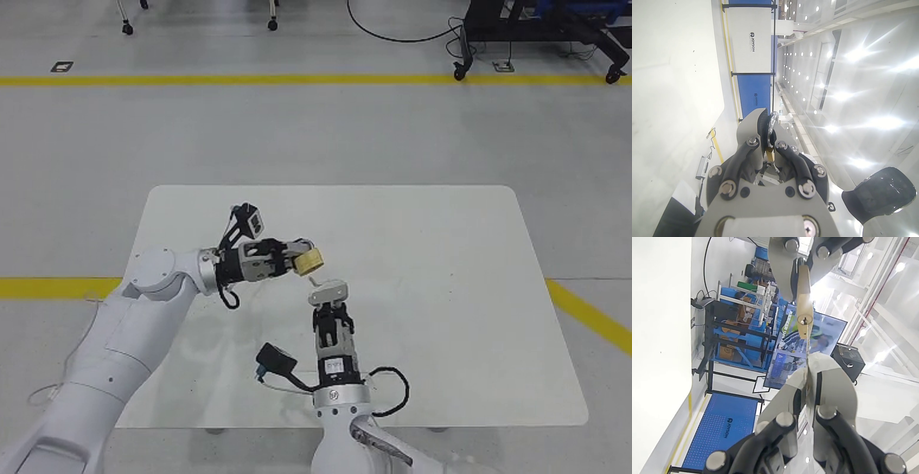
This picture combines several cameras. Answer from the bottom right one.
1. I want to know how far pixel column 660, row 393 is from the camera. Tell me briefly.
About 0.50 m.
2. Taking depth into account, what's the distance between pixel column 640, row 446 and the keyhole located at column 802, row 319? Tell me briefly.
Straight line: 0.53 m.
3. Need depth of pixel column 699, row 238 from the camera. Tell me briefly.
Depth: 1.96 m.
